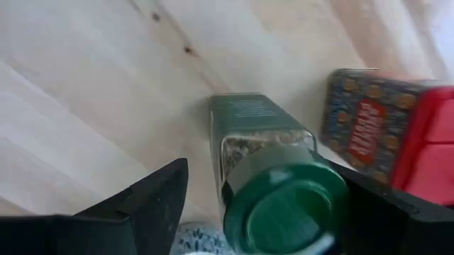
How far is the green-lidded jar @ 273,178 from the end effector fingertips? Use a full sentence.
From the fingertips, the distance to the green-lidded jar @ 273,178 comes to 4.3cm.
